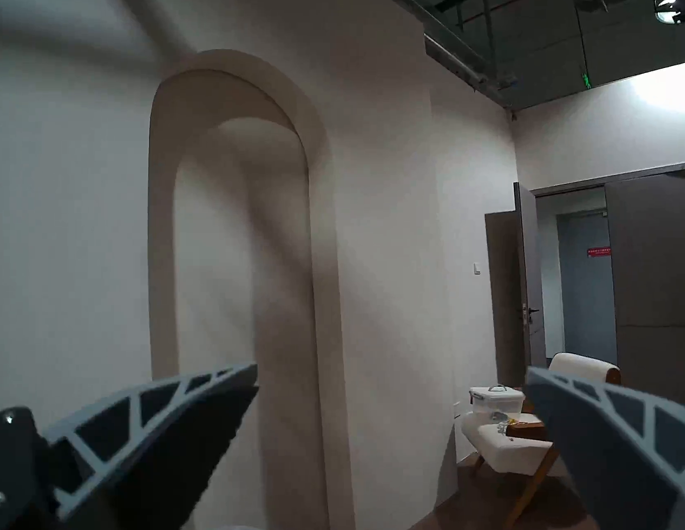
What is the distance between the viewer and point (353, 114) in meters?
1.953

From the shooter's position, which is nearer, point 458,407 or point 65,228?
point 65,228

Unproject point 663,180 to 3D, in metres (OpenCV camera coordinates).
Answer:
(2.621, -0.691, 2.810)

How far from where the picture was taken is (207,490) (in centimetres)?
147.8

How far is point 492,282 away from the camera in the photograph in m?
3.204

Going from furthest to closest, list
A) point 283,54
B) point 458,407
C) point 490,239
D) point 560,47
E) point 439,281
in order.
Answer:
point 560,47
point 490,239
point 458,407
point 439,281
point 283,54

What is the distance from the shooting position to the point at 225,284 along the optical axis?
64.24 inches

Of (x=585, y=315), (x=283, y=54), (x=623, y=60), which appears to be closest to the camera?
(x=283, y=54)

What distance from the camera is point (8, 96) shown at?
99.1 centimetres

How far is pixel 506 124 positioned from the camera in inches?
149.34

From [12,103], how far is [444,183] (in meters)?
2.507

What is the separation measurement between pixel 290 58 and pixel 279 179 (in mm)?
539

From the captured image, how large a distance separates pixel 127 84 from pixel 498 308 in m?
2.951

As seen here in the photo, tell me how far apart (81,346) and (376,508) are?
1.449 m

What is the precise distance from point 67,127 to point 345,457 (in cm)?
161.5

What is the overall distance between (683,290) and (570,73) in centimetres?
304.1

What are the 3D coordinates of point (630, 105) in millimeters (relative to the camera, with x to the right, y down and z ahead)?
(2493, -1403, 3015)

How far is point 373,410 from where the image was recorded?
1.849 metres

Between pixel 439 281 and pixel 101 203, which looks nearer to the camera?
pixel 101 203

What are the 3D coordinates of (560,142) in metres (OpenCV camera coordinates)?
(2.045, -1.171, 3.480)

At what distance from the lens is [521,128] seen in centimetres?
377.4

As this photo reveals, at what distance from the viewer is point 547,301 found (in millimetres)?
5159
